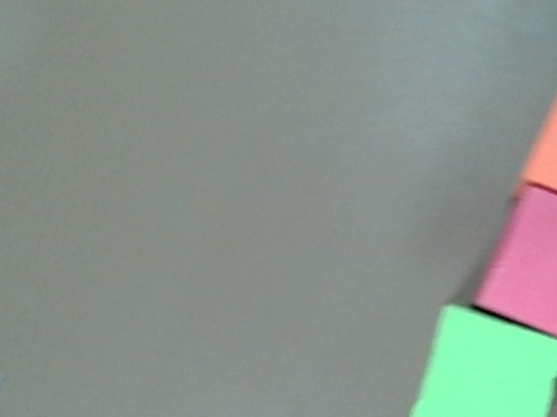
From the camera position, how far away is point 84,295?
1.322 ft

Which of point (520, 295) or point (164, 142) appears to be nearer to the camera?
point (520, 295)

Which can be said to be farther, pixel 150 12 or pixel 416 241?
pixel 150 12

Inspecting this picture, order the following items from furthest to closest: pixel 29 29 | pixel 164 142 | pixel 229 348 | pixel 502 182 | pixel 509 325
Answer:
pixel 29 29, pixel 164 142, pixel 229 348, pixel 502 182, pixel 509 325

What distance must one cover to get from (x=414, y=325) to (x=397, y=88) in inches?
5.29

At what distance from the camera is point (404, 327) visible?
355 millimetres

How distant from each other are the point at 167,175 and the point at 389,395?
0.600 feet

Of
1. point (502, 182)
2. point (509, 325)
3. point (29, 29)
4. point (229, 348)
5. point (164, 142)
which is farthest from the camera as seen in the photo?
point (29, 29)

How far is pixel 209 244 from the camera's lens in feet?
1.274

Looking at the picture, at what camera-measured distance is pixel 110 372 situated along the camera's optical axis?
0.393m

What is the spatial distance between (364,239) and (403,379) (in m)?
0.081

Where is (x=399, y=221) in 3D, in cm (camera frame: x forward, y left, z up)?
(36.3, -6.8, -0.7)

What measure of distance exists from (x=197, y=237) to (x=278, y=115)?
0.281ft

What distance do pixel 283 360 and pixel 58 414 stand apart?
14.3 centimetres

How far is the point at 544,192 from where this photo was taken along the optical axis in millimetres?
293

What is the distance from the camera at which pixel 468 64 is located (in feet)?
1.200

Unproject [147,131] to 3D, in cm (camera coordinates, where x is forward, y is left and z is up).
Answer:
(40.6, 7.7, 4.4)

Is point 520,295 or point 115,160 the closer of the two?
point 520,295

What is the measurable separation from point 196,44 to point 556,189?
0.227 metres

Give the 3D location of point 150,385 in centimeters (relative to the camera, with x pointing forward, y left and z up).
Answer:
(38.6, 7.5, -10.5)

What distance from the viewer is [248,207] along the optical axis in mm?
386

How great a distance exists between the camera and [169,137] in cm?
40.3

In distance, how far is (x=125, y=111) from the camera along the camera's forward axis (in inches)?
16.20
